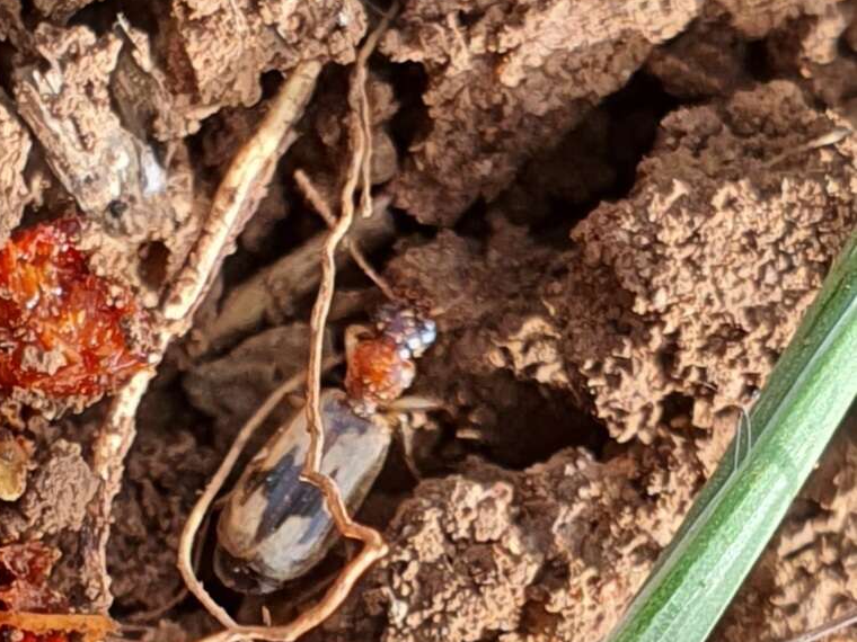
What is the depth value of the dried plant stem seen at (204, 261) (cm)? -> 4.8cm
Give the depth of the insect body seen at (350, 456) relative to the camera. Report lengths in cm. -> 5.1cm
